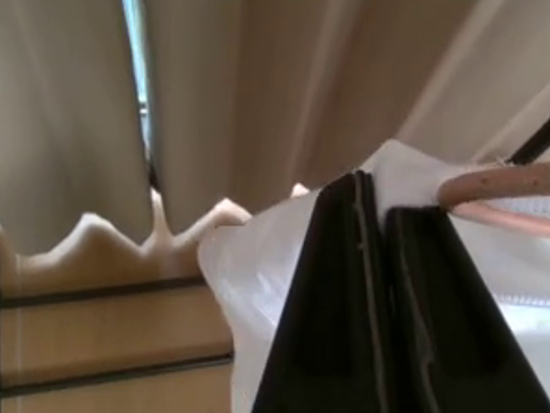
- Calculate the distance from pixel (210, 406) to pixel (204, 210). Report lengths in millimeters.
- Straight line: 374 millimeters.
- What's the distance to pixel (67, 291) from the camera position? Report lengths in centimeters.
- Roughly 117.9 centimeters.
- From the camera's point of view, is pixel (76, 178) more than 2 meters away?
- no
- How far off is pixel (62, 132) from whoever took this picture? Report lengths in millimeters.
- 900 millimeters, roughly.
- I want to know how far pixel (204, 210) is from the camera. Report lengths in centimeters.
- Around 120.5 centimeters.
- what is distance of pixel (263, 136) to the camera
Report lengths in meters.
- Roughly 0.980 meters from the viewpoint.
